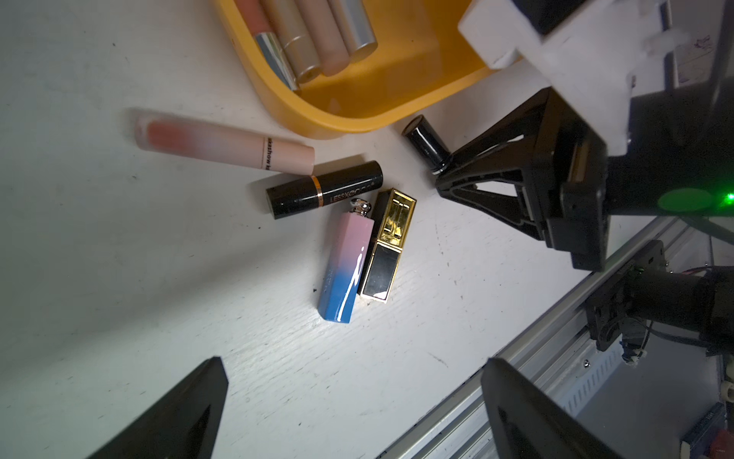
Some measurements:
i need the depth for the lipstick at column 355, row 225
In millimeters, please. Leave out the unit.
174

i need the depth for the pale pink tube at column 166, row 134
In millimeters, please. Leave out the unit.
135

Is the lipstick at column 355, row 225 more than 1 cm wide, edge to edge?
Yes

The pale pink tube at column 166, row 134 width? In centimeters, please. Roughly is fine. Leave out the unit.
2

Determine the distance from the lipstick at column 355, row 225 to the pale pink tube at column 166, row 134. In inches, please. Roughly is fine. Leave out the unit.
5

